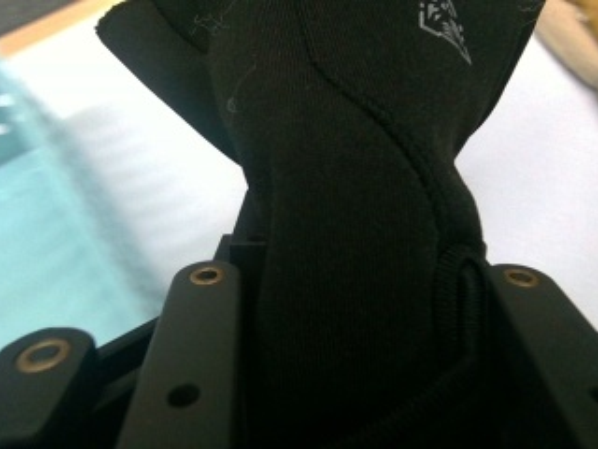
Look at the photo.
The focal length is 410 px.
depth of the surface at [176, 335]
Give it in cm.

~6.4 centimetres.

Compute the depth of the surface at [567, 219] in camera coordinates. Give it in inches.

~9.3 inches.

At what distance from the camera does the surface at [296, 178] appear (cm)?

~7.6 centimetres.

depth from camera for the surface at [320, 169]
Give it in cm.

~7.5 centimetres.

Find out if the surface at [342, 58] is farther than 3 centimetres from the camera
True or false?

True.

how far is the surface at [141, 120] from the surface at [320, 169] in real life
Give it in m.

~0.228 metres.

